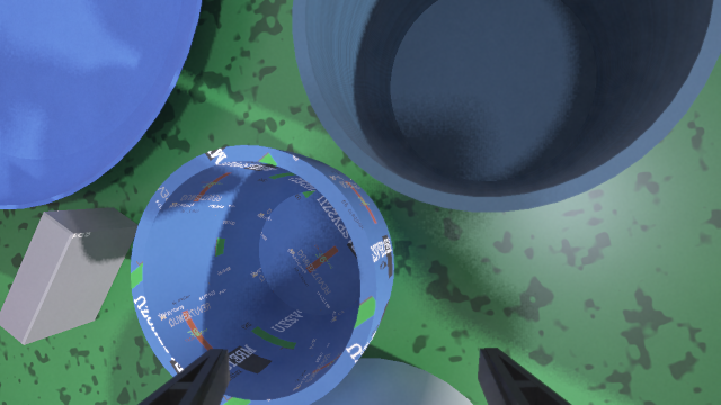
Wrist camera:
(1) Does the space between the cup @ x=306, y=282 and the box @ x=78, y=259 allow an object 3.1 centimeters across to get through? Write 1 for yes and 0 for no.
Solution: 1
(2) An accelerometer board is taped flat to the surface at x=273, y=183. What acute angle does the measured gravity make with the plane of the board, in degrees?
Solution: 15
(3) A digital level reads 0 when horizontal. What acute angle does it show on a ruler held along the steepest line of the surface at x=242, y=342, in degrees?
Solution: 83
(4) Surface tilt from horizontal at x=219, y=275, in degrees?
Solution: 79
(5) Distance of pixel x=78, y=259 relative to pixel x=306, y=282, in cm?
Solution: 9.7
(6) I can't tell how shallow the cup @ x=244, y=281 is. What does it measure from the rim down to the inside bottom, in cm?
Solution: 6.1
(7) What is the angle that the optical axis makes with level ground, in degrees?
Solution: 75
